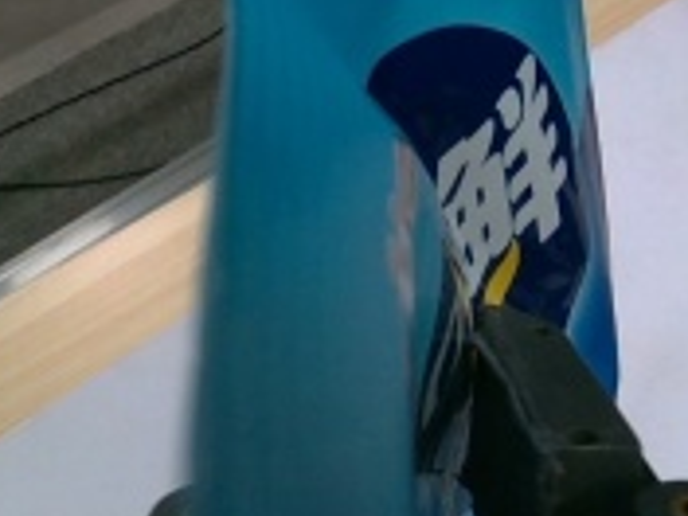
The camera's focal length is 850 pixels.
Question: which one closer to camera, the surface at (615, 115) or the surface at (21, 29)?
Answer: The surface at (615, 115), it seems.

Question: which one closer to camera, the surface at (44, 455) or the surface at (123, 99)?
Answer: The surface at (44, 455), it seems.

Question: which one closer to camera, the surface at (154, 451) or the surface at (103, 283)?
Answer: The surface at (154, 451), it seems.

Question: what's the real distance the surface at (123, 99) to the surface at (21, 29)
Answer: approx 297 mm

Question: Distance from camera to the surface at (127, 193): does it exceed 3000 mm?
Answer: no

